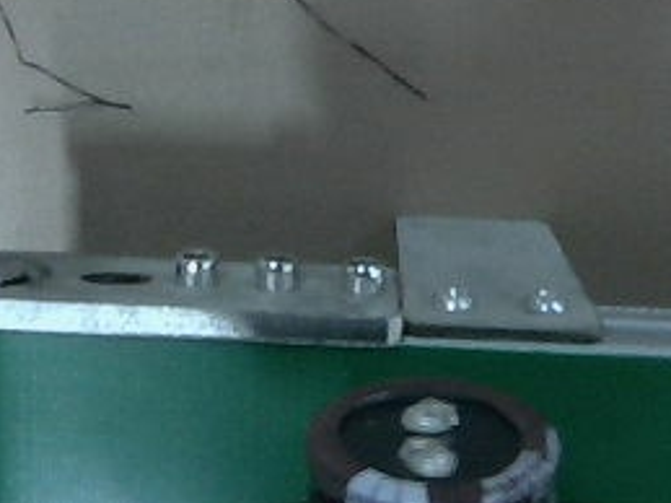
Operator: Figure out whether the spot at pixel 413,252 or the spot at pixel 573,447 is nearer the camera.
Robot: The spot at pixel 573,447
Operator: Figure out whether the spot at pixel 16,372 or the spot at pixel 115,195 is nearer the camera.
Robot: The spot at pixel 16,372
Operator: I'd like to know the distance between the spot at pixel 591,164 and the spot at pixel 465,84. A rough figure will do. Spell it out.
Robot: Three centimetres
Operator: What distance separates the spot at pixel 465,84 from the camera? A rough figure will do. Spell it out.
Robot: Twenty-six centimetres
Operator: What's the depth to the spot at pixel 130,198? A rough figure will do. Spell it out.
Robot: Twenty-seven centimetres
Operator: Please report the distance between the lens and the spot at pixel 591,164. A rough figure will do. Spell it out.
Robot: Twenty-six centimetres
